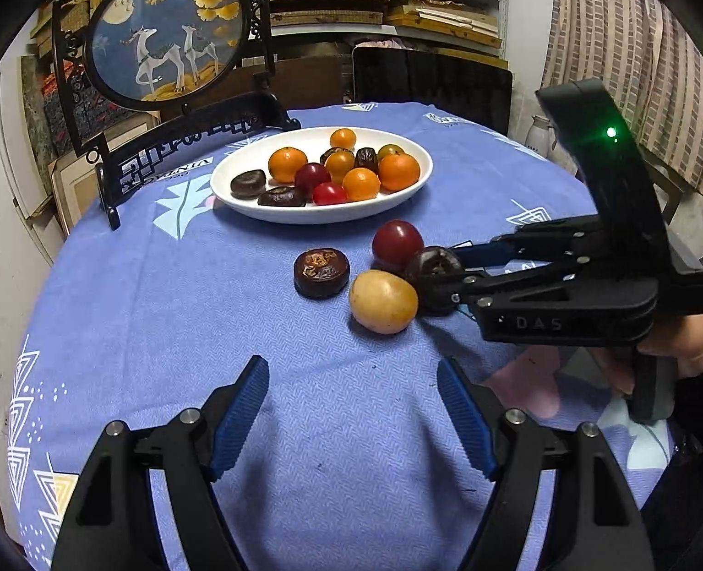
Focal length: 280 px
Q: Please tell me whether pixel (190, 302) or pixel (167, 205) is farther from the camera.
A: pixel (167, 205)
Q: Does pixel (519, 463) lie beyond 4 inches of the camera?
A: no
Q: Estimate the distance from the camera to pixel (119, 197).
A: 12.8 inches
Q: In this image, is pixel (432, 146) over 10 inches away from the camera?
A: yes
Q: Of pixel (404, 114) and pixel (353, 439), which one is farther from the camera?
A: pixel (404, 114)
Q: Could you work out the distance between pixel (404, 114) and pixel (353, 439)?
A: 26.1 inches
